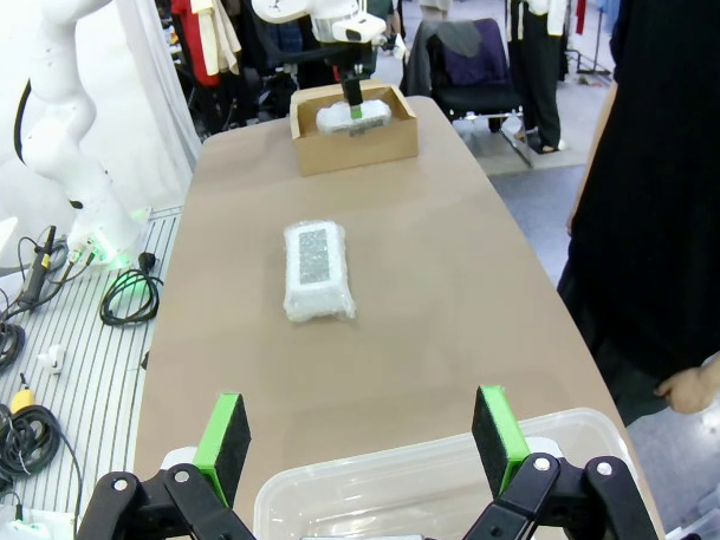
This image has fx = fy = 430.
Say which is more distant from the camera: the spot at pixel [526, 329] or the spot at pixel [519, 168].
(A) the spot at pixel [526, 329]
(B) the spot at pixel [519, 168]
B

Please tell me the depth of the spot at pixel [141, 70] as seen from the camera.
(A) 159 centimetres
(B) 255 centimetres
A

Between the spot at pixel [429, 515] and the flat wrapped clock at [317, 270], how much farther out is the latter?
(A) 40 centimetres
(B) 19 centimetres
B

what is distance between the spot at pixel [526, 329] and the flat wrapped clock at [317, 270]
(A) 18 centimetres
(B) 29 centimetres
B

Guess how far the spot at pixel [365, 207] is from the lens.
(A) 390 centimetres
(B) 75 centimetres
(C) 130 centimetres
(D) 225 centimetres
B

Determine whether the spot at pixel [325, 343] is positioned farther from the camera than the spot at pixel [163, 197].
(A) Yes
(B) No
B

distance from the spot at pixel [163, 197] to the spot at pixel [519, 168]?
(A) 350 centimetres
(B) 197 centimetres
B

